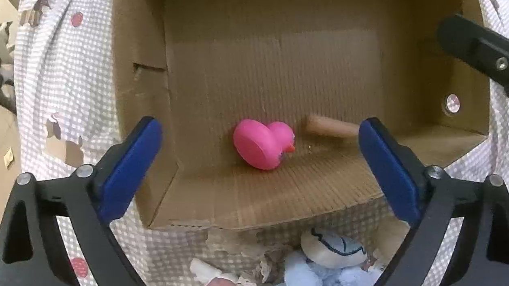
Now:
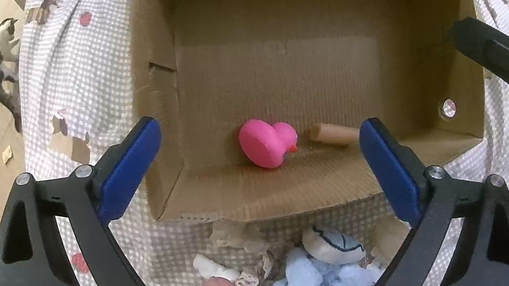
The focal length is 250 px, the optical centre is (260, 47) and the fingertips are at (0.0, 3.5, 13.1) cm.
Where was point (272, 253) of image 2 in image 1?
[270, 257]
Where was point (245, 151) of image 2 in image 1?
[240, 153]
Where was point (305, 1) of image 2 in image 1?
out of view
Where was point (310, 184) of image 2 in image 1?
[308, 186]
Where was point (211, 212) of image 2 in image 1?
[202, 220]
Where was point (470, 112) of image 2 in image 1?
[475, 107]
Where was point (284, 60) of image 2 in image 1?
[280, 55]
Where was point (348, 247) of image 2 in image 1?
[349, 251]
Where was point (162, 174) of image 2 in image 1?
[152, 182]
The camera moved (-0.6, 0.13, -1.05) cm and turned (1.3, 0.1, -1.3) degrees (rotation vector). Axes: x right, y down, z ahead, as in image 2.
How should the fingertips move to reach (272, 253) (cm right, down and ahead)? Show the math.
Same point in image 1: (270, 257)
Lens distortion: too large to triangulate
Estimated depth ≈ 16.2 cm
Right of the camera ≈ 1.0 cm
Down from the camera ≈ 18.0 cm
Offset = (right, down, depth) - fingertips = (1.0, 18.0, 16.2) - (0.0, 3.5, 13.1) = (1.0, 14.5, 3.1) cm
If I closed now, would that point be between the fingertips? no
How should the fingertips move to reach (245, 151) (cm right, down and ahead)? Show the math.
Same point in image 1: (240, 153)
Lens distortion: small
Without the rotation = (240, 153) rotated by (-1.3, -0.1, 1.3) degrees = (237, 159)
Shift in x = 237 - 245 = -8 px, too small to triangulate
Estimated depth ≈ 20.2 cm
Right of the camera ≈ -1.2 cm
Down from the camera ≈ 9.0 cm
Offset = (right, down, depth) - fingertips = (-1.2, 9.0, 20.2) - (0.0, 3.5, 13.1) = (-1.2, 5.5, 7.1) cm
If I closed now, would that point be between the fingertips? no
